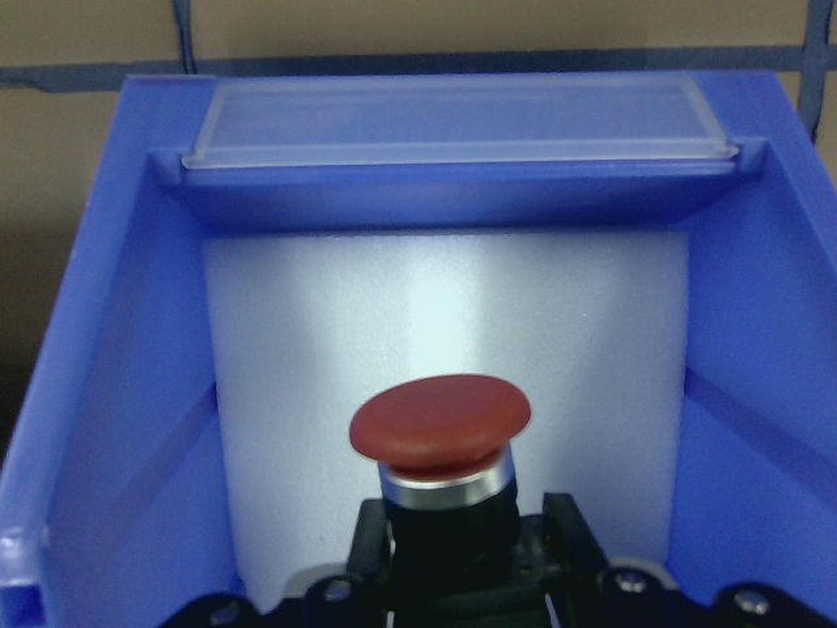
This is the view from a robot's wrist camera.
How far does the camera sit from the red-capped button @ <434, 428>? 13.0 cm
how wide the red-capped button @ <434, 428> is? 4.1 cm
